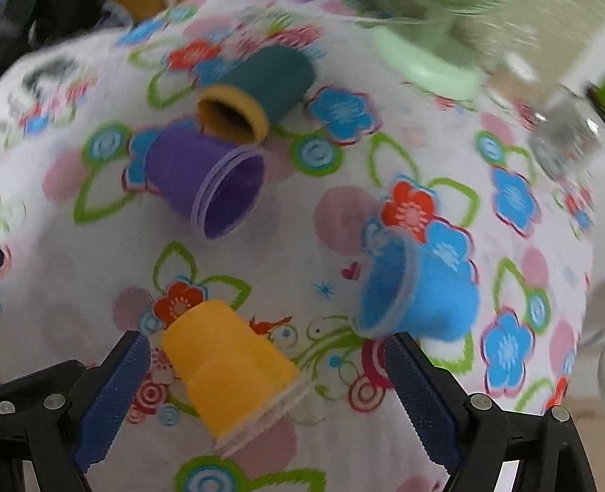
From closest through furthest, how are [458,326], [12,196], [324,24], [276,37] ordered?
1. [458,326]
2. [12,196]
3. [276,37]
4. [324,24]

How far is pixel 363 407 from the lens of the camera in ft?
0.706

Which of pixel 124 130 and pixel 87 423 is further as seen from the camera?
pixel 124 130

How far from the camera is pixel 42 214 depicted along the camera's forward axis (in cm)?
22.4

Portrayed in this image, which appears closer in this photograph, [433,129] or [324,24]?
[433,129]

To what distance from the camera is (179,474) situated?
177 millimetres

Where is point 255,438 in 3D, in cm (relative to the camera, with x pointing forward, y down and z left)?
(19.7, 13.9, 3.0)

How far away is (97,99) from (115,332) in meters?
0.261

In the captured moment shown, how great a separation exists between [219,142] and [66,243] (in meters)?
0.165

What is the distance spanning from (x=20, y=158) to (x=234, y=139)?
25.1 cm

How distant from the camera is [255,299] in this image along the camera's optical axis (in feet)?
0.760

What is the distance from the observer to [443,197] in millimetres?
289

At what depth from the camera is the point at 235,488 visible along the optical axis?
0.592 ft

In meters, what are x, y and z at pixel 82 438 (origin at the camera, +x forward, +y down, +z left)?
(0.054, 0.049, 0.054)

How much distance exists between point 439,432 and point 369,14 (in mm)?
535

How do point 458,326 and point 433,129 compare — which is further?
point 433,129

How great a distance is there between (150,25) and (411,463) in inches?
23.17

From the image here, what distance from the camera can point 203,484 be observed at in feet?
0.582

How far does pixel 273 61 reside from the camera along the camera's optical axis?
9.89 inches

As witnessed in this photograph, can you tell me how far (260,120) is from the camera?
235 mm

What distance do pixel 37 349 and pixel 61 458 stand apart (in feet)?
0.735

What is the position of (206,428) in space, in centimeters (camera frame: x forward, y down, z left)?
(19.4, 13.2, 6.6)

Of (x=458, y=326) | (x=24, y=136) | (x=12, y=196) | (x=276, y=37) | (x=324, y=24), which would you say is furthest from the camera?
(x=324, y=24)
